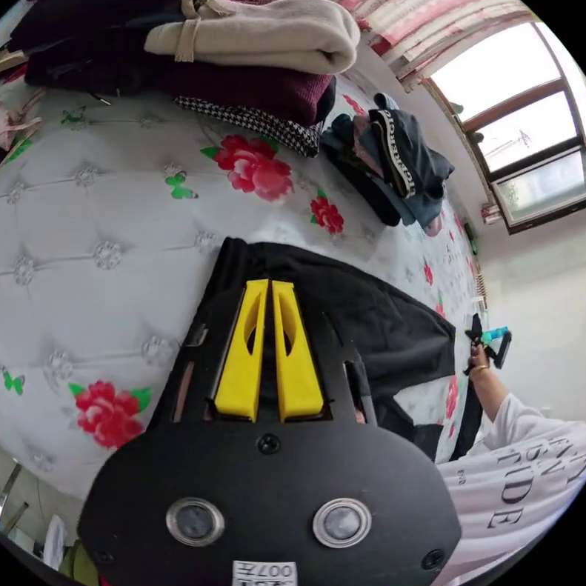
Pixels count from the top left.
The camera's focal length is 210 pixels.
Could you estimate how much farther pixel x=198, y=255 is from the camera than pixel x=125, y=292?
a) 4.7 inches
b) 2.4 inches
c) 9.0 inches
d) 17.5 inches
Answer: b) 2.4 inches
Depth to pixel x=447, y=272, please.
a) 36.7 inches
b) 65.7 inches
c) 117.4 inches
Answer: a) 36.7 inches
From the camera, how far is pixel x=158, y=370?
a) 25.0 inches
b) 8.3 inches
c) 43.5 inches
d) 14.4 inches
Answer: b) 8.3 inches
